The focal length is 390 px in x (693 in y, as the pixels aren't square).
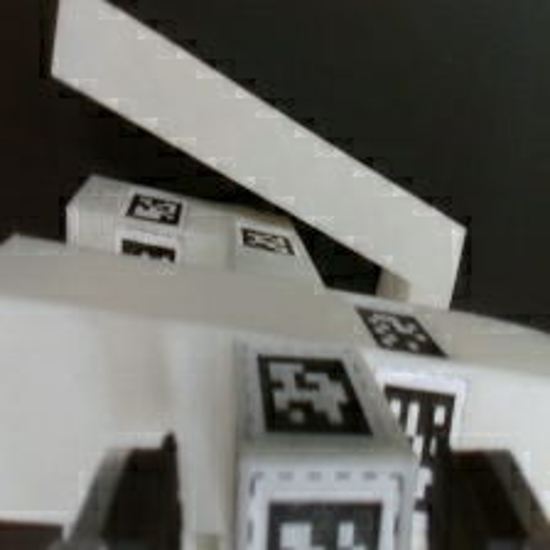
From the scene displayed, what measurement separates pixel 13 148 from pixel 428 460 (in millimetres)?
179

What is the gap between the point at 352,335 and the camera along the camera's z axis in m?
0.10

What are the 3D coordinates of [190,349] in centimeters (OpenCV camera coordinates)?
(-2.0, 1.0, 8.9)

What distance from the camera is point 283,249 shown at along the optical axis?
0.16m

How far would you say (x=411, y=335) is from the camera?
114mm

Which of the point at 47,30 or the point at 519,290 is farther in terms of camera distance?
the point at 519,290

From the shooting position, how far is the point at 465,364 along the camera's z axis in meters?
0.11

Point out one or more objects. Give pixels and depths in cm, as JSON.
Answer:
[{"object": "wide white slab", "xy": [148, 308], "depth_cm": 9.1}, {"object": "long slanted white slab", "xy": [271, 136], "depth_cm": 15.5}, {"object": "tagged post", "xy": [320, 406], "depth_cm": 7.4}]

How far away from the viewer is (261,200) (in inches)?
7.53

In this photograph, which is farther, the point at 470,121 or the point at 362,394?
the point at 470,121

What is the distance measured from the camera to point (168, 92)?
14.7cm

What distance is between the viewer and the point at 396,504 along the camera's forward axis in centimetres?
6.5

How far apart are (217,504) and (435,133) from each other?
155mm

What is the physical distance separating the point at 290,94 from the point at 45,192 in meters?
0.11

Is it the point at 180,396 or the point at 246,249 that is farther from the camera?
the point at 246,249

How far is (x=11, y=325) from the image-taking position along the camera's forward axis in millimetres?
84

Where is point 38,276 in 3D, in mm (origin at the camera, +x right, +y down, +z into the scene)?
(-59, 1, 95)

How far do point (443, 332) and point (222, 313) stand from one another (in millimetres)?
69
